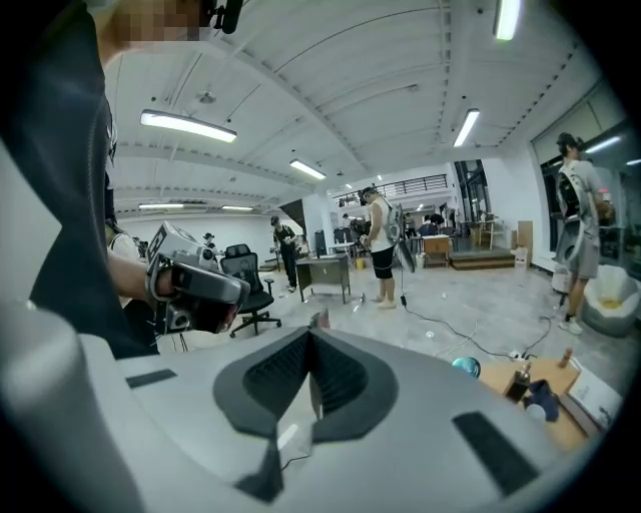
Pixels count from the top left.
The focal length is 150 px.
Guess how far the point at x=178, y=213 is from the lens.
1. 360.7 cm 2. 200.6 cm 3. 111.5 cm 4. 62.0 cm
1.
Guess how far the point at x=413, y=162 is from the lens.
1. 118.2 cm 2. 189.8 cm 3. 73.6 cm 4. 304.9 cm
4.
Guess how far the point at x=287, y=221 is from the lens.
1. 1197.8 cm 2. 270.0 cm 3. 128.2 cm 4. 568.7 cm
4.
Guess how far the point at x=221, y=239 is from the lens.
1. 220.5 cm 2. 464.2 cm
2.
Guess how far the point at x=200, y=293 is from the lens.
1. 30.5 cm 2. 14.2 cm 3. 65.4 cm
2.
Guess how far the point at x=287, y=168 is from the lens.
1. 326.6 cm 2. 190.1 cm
1.
